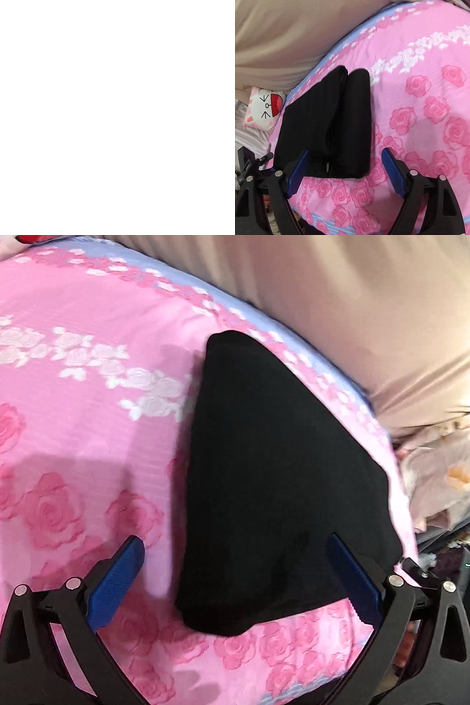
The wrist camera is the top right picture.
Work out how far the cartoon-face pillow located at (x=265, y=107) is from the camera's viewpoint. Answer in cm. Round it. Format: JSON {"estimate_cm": 68}
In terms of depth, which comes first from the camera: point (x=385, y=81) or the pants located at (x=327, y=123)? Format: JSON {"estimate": "pants located at (x=327, y=123)"}
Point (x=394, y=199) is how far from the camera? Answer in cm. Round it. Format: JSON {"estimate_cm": 8}
